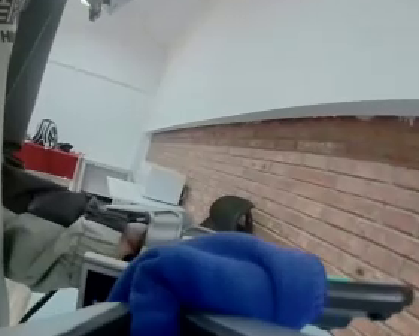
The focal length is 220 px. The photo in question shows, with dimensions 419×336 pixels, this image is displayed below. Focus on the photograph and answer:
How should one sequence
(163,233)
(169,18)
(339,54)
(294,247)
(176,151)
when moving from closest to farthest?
1. (163,233)
2. (339,54)
3. (294,247)
4. (176,151)
5. (169,18)

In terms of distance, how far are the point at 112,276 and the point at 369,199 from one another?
0.772 metres

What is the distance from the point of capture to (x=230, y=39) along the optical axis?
1.566 metres

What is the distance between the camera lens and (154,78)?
150.70 inches

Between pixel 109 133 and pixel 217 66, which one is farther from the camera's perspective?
pixel 109 133

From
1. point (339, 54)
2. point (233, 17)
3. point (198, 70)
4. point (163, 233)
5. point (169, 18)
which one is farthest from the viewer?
point (169, 18)

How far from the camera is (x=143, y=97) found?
12.493 feet

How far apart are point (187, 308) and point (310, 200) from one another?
856mm

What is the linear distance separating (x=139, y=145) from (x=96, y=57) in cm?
177.5

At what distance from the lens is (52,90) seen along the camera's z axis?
3273mm

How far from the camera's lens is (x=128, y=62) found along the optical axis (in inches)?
144.85

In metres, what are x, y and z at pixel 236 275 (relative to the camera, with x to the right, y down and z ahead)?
(0.012, 0.044, 0.088)

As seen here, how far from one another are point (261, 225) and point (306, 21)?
2.970 feet

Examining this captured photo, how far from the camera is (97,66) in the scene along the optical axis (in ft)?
11.531

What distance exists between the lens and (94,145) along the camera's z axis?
3536 mm

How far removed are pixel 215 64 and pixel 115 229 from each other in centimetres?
174.0

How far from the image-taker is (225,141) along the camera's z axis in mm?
1560

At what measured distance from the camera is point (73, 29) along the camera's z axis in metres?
3.312

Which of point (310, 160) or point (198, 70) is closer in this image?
point (310, 160)

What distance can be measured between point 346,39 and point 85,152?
3785 mm

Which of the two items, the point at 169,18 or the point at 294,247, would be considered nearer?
the point at 294,247

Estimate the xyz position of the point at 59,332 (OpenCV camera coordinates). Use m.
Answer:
(-0.050, 0.057, 0.054)

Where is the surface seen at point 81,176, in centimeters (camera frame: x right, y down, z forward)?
(-204.8, 11.3, 325.3)
